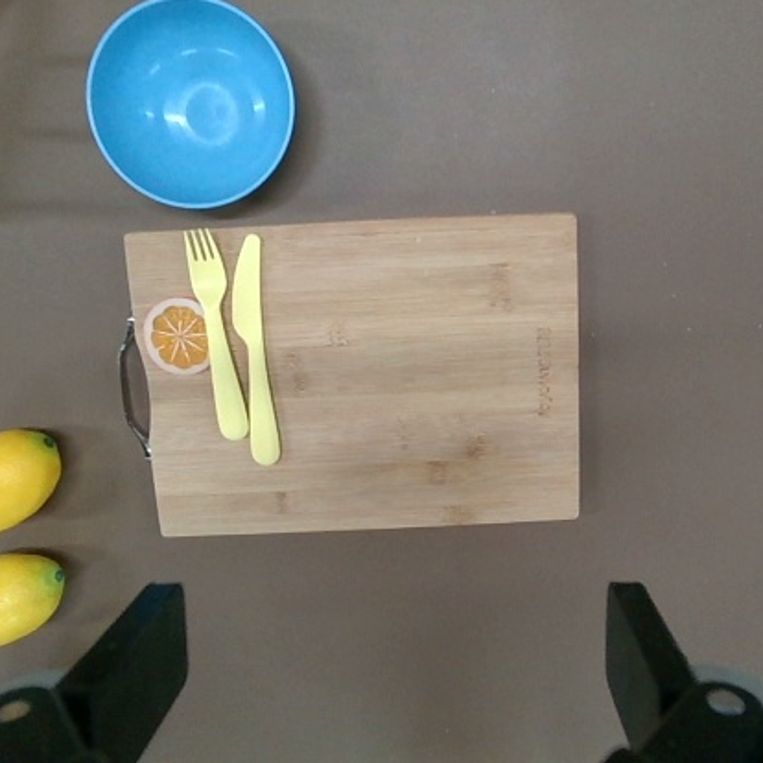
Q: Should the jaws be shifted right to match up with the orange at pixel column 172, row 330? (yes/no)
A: no
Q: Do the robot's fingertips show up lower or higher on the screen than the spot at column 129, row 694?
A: The robot's fingertips are higher in the photo.
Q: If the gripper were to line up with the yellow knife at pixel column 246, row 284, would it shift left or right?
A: Left, judging by the image.
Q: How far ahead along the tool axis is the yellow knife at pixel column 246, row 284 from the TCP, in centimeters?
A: 36.0 cm from the fingertips.
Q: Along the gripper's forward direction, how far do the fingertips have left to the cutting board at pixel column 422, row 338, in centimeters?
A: Around 36.8 cm to go.
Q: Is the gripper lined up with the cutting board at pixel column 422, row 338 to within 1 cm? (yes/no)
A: no
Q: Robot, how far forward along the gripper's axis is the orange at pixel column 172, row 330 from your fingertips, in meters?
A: 0.362 m ahead.
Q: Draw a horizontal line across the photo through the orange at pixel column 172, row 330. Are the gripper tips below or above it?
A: In the photo, the gripper tips are below the orange at pixel column 172, row 330.
